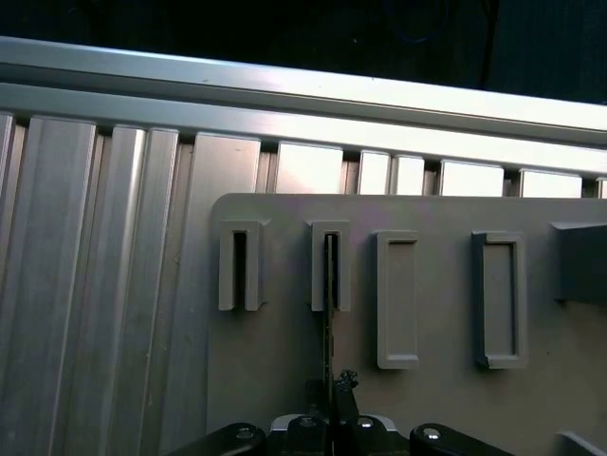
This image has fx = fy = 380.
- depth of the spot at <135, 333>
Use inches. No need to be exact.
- Roughly 7 inches.
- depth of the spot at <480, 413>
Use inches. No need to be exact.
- Roughly 7 inches.
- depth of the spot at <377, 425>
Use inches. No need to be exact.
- Roughly 4 inches.
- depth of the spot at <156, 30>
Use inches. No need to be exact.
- Roughly 40 inches.
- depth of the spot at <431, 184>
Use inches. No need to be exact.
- Roughly 7 inches.
